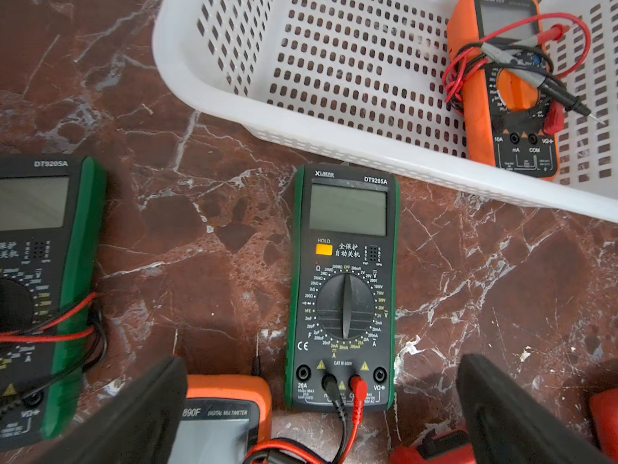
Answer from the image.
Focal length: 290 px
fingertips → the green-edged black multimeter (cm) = 11.6
